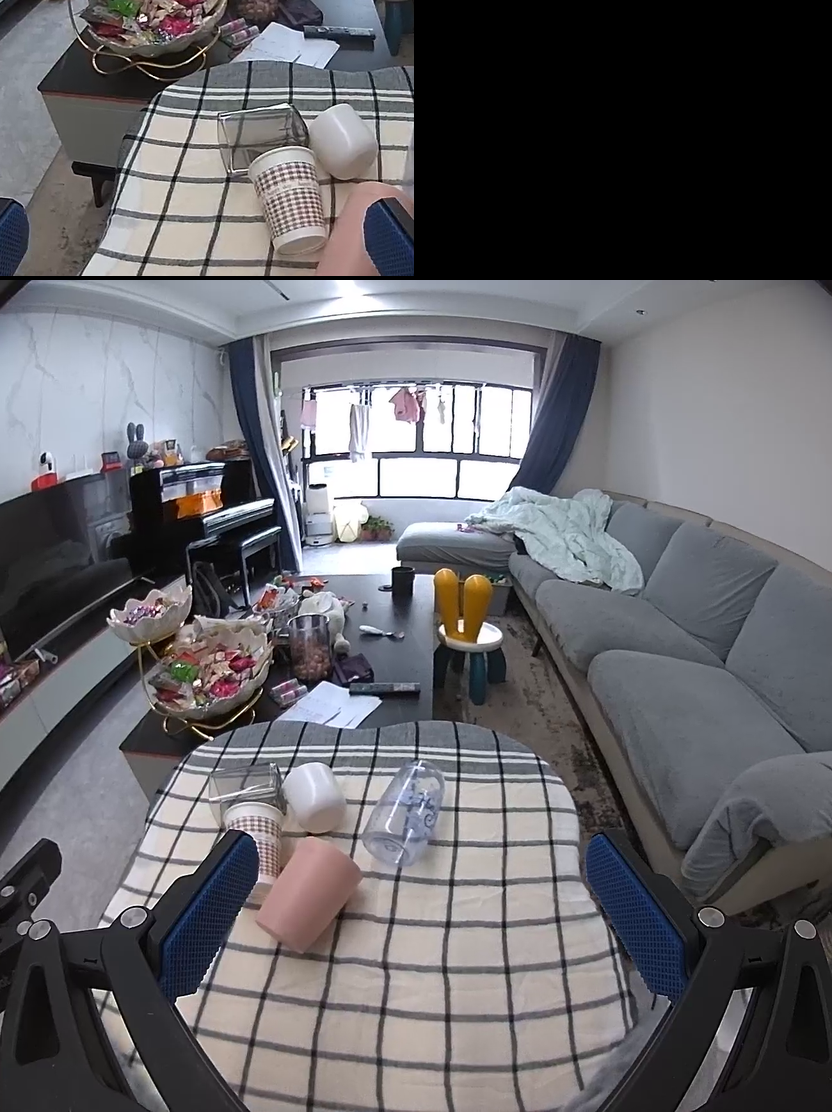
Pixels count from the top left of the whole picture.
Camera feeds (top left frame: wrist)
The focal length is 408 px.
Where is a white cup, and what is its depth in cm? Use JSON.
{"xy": [342, 140], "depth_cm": 41.6}
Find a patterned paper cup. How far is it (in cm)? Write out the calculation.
Pixel: (289, 199)
Opposite edges: (261, 207), (321, 196)
Apparent size = √((321 − 261)² + (207 − 196)²) = 61 px
True size ≈ 5.8 cm
Distance = focal length × true size ÷ apparent size = 408 × 5.8 ÷ 61 = 38.8 cm
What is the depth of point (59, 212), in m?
1.007
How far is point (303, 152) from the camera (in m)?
0.392
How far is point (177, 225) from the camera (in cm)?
41.1
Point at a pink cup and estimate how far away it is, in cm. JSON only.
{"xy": [352, 253], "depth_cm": 30.6}
